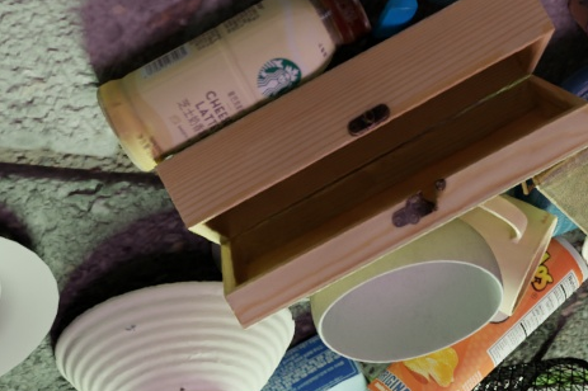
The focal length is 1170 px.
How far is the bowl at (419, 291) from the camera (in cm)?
81.4
